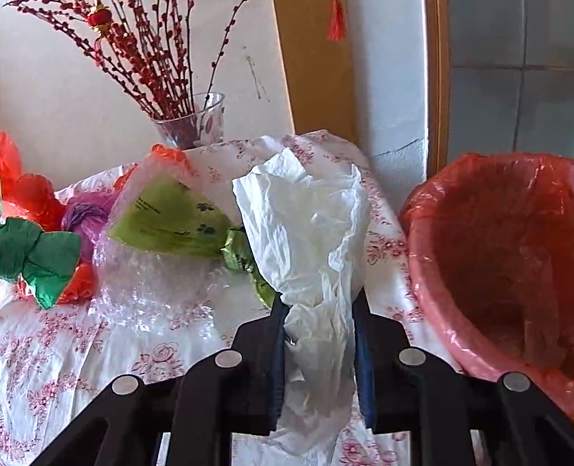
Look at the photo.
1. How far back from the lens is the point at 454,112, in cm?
About 113.2 centimeters.
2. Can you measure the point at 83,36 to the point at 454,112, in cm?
About 126.8 centimeters.
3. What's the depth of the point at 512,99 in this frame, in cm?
About 108.4 centimeters.
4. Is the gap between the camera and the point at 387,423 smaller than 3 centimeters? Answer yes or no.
No.
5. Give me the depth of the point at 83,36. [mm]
About 665 millimeters.
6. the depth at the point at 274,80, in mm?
About 778 millimeters.
